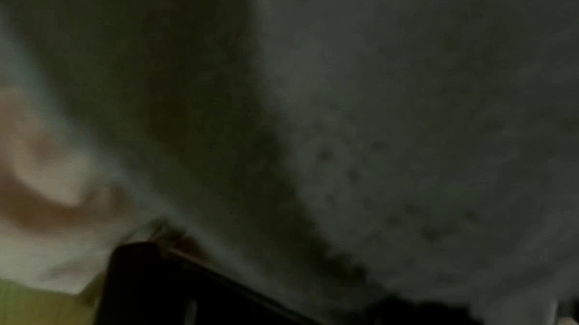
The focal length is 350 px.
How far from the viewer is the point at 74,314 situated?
0.164m

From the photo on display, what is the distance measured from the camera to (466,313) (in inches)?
3.43

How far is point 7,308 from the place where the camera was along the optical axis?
158 mm

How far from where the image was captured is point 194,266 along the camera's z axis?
0.099 metres

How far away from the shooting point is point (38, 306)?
0.523 feet

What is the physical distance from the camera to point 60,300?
0.158 m

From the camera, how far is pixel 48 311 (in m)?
0.161
